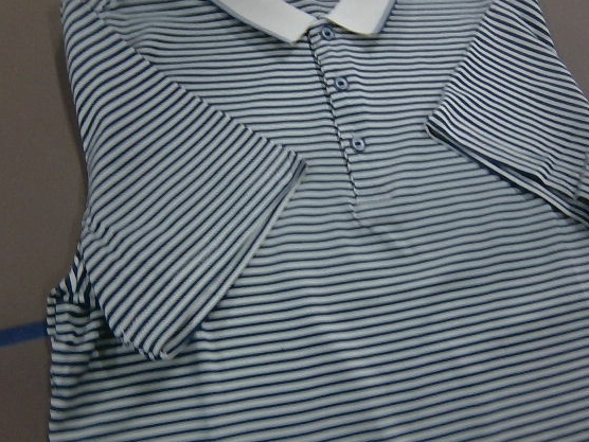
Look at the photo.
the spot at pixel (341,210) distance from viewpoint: 35.6cm
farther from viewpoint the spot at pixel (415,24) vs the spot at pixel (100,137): the spot at pixel (415,24)
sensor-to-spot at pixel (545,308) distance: 35.5cm
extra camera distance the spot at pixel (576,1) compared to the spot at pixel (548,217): 6.8cm
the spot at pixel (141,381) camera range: 28.5cm
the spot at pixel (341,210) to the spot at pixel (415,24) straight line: 19.1cm
